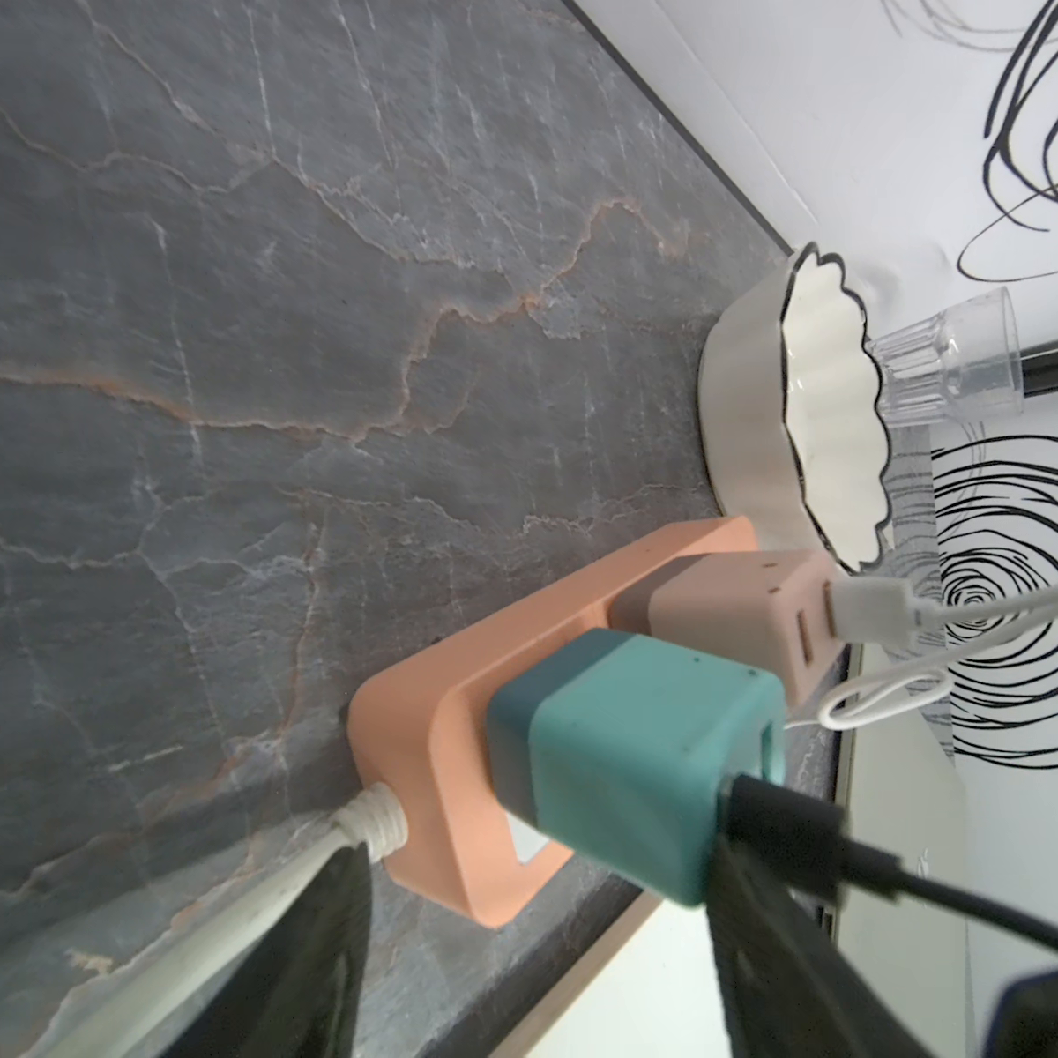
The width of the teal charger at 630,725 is 4 cm.
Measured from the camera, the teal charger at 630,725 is 10 cm away.
